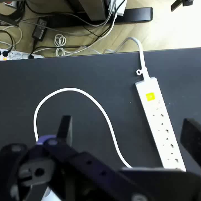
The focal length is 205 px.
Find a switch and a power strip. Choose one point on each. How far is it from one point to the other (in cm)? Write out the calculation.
Switch: pixel (151, 96), depth ≈ 50.3 cm
Power strip: pixel (162, 127), depth ≈ 51.4 cm
Gap in the image plane ≈ 8.2 cm
Depth gap = 51.4 − 50.3 = 1.1 cm
Distance = √(gap in the image plane² + depth gap²) = √(8.2² + 1.1²) = 8.3 cm
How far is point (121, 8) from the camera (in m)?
1.144
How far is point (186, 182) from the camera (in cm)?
8.9
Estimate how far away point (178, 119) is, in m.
0.535
